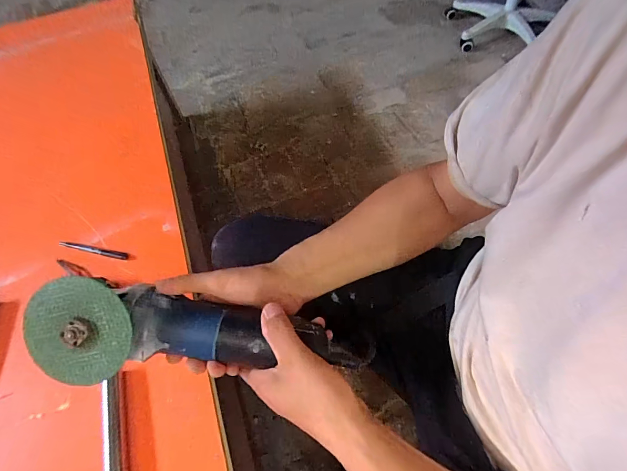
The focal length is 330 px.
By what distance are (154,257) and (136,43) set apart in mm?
716

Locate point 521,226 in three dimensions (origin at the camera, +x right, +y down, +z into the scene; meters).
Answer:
(0.163, -0.007, 0.260)

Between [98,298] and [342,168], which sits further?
[342,168]

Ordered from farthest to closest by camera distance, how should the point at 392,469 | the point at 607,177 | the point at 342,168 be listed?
the point at 342,168
the point at 392,469
the point at 607,177

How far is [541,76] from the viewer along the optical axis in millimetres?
227

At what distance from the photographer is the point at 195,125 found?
54.48 inches

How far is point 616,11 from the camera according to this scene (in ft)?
0.587

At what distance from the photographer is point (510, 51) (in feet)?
5.252

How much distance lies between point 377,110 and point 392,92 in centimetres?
12.8

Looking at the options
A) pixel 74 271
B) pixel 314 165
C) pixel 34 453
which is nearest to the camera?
pixel 34 453

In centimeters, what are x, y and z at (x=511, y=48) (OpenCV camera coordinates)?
(96.2, -90.7, 161.1)

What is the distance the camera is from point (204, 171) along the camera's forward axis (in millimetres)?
1265

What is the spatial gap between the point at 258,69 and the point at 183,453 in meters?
1.815

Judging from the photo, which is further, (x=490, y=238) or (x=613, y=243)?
(x=490, y=238)

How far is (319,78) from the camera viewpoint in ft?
4.896

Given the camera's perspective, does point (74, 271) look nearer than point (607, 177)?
No

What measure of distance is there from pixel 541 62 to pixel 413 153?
113.0 cm

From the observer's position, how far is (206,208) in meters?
1.207

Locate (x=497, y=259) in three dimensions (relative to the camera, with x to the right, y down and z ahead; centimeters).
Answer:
(15.8, 2.0, 28.4)

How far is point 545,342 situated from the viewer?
253 millimetres

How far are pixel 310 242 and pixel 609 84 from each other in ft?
0.954

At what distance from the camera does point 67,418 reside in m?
0.458

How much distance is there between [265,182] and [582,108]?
1.166 metres
